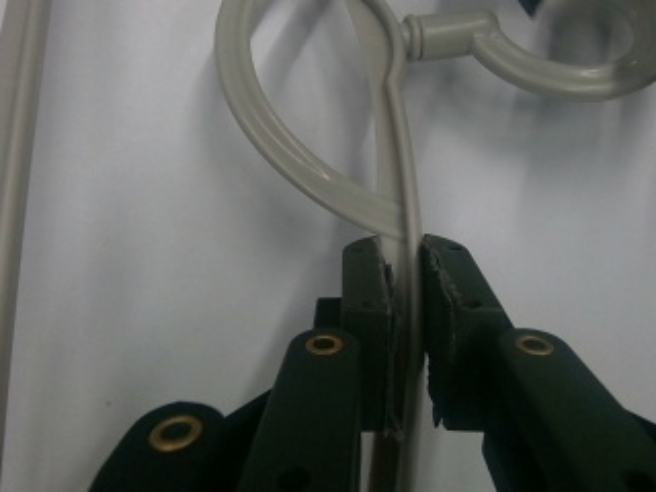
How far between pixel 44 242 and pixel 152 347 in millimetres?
47

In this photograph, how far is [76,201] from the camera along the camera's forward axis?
0.14 m

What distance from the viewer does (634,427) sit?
1.97 inches

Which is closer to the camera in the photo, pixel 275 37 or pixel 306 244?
pixel 306 244

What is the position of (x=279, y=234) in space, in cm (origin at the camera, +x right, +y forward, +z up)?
(-1.4, 13.4, 0.3)

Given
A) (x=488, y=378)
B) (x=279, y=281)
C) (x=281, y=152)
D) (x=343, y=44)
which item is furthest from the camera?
(x=343, y=44)

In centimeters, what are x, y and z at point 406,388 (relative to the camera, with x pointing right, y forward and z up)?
(1.6, 8.7, -2.8)

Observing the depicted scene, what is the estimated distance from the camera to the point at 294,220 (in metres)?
0.14

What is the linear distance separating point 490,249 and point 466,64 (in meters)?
0.07

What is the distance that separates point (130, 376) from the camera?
0.390ft

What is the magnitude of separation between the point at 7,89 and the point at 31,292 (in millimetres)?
67

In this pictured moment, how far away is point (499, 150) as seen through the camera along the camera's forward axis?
0.471 ft

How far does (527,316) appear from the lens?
12.2cm

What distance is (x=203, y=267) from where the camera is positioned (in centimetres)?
13.0

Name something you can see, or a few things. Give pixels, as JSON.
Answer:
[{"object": "hanger", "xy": [400, 154]}]

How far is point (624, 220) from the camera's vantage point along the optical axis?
0.13m

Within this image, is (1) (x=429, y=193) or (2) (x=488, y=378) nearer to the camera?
(2) (x=488, y=378)

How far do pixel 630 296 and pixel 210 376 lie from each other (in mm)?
121
